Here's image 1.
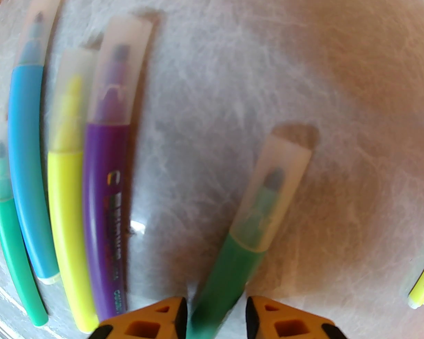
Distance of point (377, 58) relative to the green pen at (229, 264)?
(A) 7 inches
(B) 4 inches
B
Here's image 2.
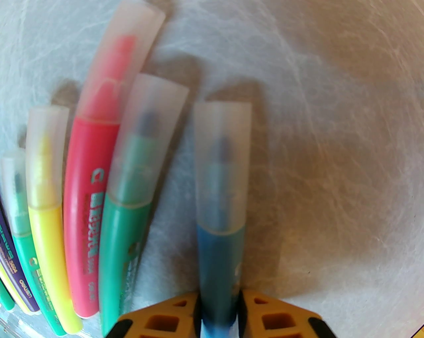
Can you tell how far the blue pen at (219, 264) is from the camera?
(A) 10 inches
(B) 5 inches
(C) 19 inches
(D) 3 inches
D
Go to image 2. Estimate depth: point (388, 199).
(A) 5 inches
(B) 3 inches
B
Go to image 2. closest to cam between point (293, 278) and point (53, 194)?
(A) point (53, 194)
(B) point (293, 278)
A
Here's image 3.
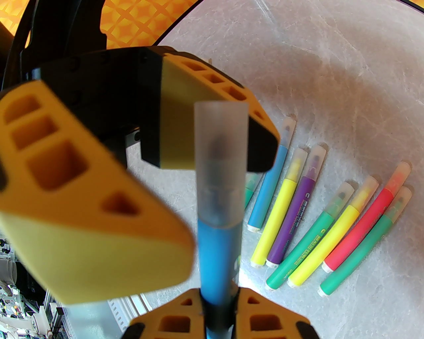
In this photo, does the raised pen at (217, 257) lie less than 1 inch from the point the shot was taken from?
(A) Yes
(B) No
B
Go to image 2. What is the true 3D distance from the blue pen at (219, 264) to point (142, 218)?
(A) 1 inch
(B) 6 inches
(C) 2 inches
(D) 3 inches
A
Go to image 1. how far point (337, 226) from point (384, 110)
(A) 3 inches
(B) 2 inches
B
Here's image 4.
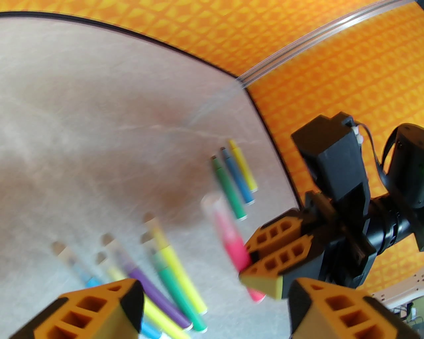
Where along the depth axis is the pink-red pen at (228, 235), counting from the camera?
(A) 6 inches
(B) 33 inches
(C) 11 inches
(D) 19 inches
A
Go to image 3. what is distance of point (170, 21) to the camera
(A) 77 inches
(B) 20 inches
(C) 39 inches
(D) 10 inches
B
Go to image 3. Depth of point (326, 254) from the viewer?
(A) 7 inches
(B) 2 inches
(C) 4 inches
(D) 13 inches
A
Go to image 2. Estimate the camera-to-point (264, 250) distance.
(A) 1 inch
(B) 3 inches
B
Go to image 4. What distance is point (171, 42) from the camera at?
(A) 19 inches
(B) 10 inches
A
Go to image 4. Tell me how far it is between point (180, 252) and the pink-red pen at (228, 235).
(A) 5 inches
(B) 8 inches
A
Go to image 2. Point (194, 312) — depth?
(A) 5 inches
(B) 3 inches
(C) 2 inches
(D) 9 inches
B
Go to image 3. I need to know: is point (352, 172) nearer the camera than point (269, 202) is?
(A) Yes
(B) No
A
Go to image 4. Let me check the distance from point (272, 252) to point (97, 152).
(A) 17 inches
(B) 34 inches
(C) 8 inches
C
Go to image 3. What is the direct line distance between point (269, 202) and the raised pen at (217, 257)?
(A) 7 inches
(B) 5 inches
A
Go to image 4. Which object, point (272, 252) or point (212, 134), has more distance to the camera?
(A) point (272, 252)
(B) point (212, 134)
B
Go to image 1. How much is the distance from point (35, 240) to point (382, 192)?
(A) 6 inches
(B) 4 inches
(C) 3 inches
A
